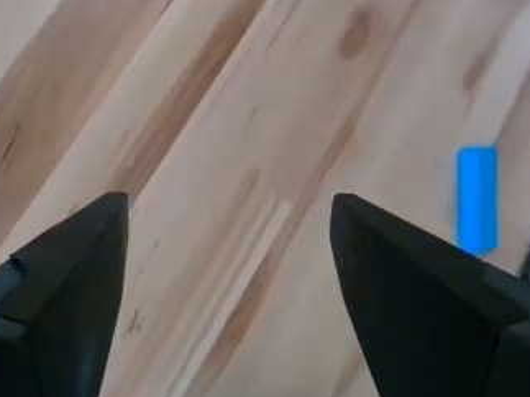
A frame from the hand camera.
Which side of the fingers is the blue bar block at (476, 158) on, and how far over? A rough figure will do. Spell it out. Right: eight inches.
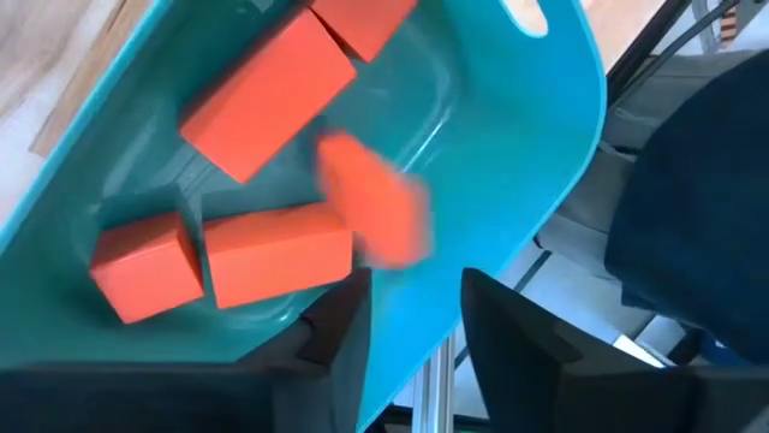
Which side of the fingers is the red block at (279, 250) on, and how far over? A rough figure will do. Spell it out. Left: two inches.
